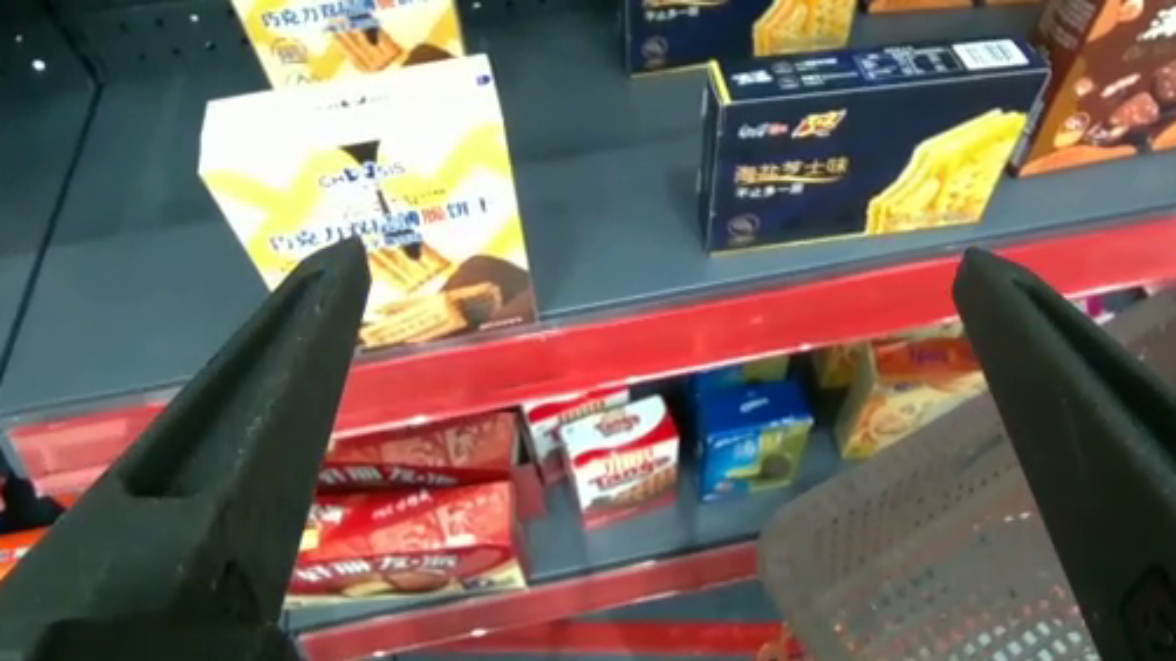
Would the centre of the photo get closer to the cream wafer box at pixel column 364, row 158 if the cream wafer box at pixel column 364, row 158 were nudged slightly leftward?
no

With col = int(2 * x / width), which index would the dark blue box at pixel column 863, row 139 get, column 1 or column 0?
column 1

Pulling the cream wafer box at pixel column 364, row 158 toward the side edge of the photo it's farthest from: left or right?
right

